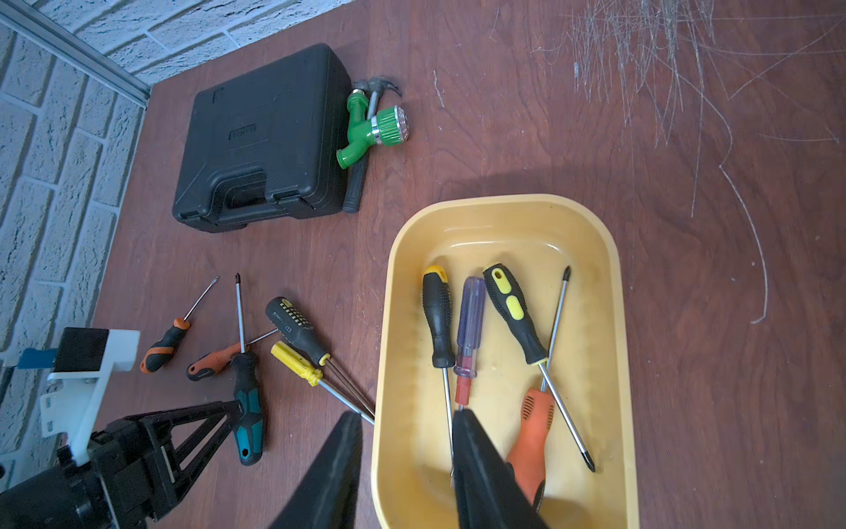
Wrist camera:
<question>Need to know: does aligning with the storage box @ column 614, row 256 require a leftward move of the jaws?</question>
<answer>no</answer>
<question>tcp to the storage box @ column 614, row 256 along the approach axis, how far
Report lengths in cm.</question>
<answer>about 11.3 cm</answer>
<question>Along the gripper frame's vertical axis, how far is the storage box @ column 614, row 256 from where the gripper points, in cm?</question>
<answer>up 0.3 cm</answer>
